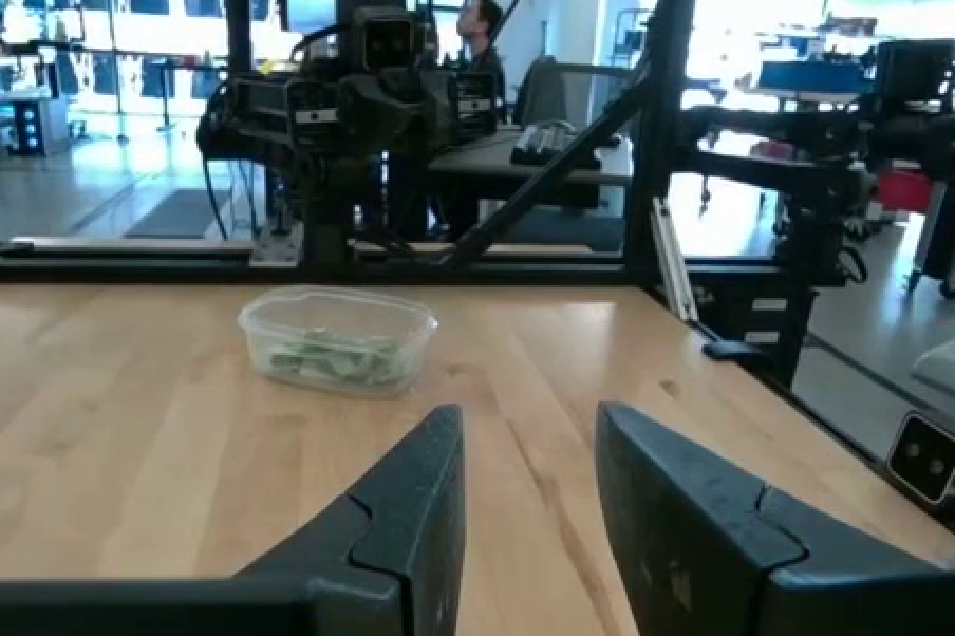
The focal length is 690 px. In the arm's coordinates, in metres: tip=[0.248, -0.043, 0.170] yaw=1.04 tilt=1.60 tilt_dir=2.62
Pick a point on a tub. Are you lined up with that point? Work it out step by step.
Tub: at (339, 341)
Spot straight below the gripper: below the image
Error right in the image ~ -0.096 m
Error up in the image ~ 0.377 m
Image right, in the arm's axes = (cos(yaw), sin(yaw)) = (cos(1.04), sin(1.04)) = (0.506, 0.862)
Image up, in the arm's axes = (-sin(yaw), cos(yaw)) = (-0.862, 0.506)
Move = error right * image right + error up * image up = -0.096 * (0.506, 0.862) + 0.377 * (-0.862, 0.506) = (-0.374, 0.108) m
Goal = tip + move = (0.248, -0.043) + (-0.374, 0.108) = (-0.126, 0.065) m
Length of the move = sqrt((-0.374)**2 + 0.108**2) = 0.389 m
Lined up (within 0.02 m)? 0.389 >= 0.02, so no
